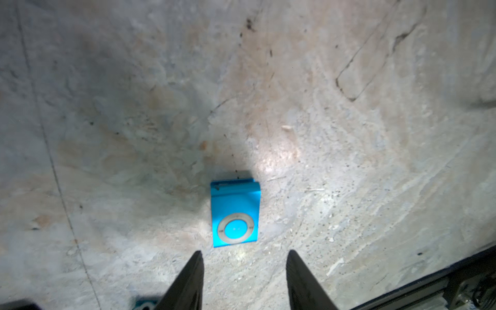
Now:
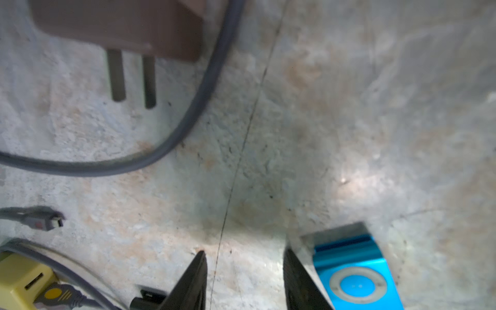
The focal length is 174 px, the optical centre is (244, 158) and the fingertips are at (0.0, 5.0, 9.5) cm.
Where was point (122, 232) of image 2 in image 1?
out of view
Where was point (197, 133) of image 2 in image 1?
out of view
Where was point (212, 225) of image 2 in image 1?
[41, 180]
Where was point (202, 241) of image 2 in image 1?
[40, 207]
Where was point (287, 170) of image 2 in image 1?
[92, 87]
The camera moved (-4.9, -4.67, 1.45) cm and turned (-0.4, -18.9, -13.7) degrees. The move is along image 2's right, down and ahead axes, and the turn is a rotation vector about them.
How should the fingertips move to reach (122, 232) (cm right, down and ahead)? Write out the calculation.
Match in image 1: out of view, so can't triangulate
Estimated depth ≈ 12.1 cm
Right of the camera ≈ -8.5 cm
Down from the camera ≈ 4.8 cm
From the fingertips = (right, down, depth) − fingertips = (-8.5, 4.8, 12.1) − (0.0, 5.0, 9.5) = (-8.5, -0.2, 2.6) cm
Is that point where the fingertips would close? no
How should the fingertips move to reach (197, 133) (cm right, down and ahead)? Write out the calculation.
Match in image 1: out of view, so can't triangulate
Estimated depth ≈ 8.0 cm
Right of the camera = (x − centre x) × depth / focal length = (197 − 244) × 8.0 / 174 = -2.2 cm
Down from the camera = (y − centre y) × depth / focal length = (133 − 158) × 8.0 / 174 = -1.1 cm
From the fingertips = (right, down, depth) − fingertips = (-2.2, -1.1, 8.0) − (0.0, 5.0, 9.5) = (-2.2, -6.1, -1.5) cm
Is that point where the fingertips would close? no
